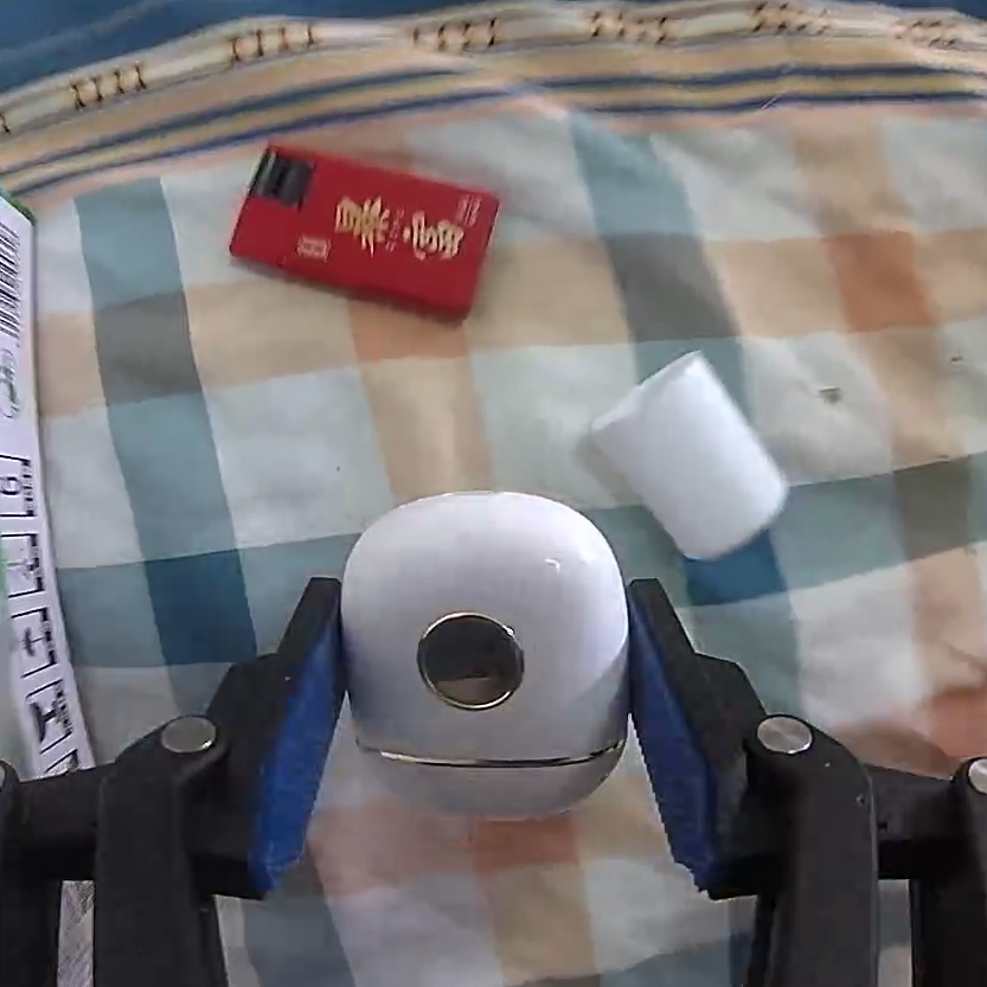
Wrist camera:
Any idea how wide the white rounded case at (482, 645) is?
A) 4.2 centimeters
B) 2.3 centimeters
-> A
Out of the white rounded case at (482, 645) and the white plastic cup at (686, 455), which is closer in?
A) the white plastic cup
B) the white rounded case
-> B
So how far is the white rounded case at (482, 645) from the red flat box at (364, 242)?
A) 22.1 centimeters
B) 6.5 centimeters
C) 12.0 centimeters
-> C
